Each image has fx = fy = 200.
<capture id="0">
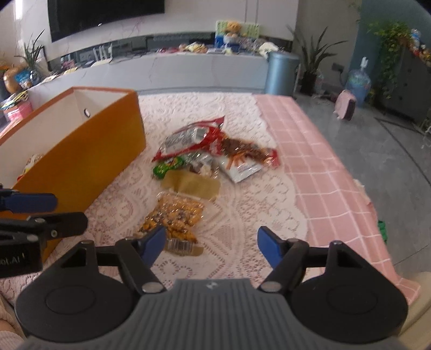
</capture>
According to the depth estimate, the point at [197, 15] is one hundred thirty centimetres from the camera.
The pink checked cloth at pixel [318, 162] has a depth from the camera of thirty-five centimetres.
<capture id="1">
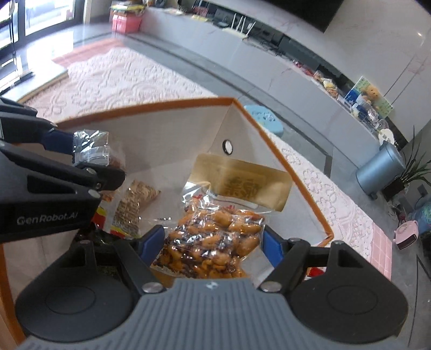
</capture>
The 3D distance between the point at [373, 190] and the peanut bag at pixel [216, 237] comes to one hundred sixty-two centimetres.
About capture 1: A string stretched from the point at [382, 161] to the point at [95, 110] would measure one hundred sixty-one centimetres.
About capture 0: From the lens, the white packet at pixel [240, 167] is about thirty-two centimetres away.
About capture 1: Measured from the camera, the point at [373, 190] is one hundred eighteen centimetres away.
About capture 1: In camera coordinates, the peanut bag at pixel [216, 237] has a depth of twelve centimetres.
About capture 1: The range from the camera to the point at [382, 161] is one hundred five centimetres.
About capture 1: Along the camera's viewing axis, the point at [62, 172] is eight centimetres out.
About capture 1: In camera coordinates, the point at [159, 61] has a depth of one hundred twenty-nine centimetres.
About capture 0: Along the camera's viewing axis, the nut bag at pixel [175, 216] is twenty-four centimetres out.
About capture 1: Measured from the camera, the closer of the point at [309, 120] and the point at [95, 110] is the point at [95, 110].
